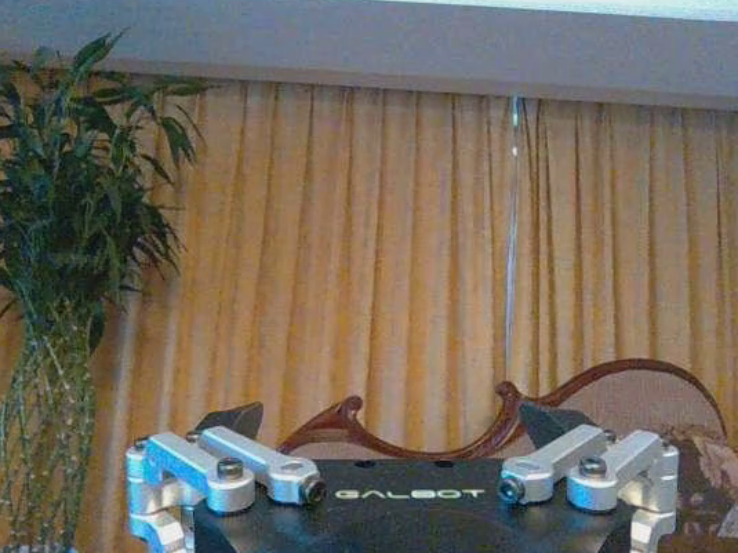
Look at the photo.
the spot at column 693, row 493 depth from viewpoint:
1.62 m.
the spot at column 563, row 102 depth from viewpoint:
2.73 m.
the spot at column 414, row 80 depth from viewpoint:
2.55 m.
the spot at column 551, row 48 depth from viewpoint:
2.14 m.
